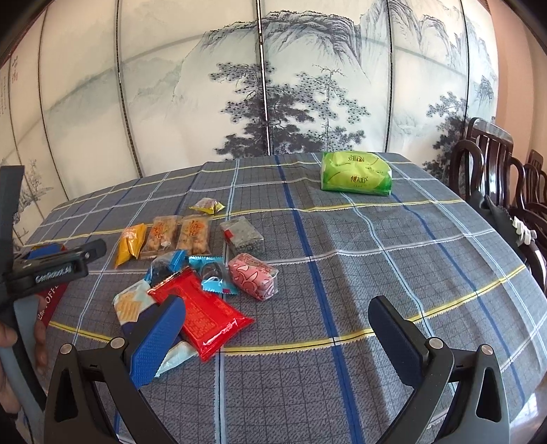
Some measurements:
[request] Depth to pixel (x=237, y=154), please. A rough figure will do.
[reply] 0.71 m
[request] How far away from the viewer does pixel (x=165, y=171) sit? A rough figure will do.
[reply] 0.72 m
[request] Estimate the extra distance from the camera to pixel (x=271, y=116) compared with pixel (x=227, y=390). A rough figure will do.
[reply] 0.51 m
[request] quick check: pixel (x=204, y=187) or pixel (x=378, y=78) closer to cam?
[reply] pixel (x=204, y=187)
